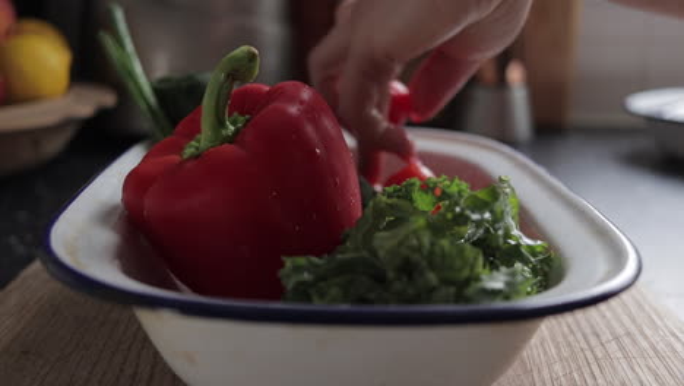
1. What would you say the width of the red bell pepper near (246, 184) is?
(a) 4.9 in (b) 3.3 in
(b) 3.3 in
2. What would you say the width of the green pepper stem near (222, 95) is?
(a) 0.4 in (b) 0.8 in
(a) 0.4 in
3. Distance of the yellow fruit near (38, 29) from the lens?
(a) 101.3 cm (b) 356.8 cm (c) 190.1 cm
(a) 101.3 cm
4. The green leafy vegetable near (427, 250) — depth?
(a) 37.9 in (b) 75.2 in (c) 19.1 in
(c) 19.1 in
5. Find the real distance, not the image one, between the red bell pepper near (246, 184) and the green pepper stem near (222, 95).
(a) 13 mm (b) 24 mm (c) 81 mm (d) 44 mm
(d) 44 mm
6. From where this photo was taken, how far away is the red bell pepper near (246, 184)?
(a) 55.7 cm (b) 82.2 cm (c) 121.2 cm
(a) 55.7 cm
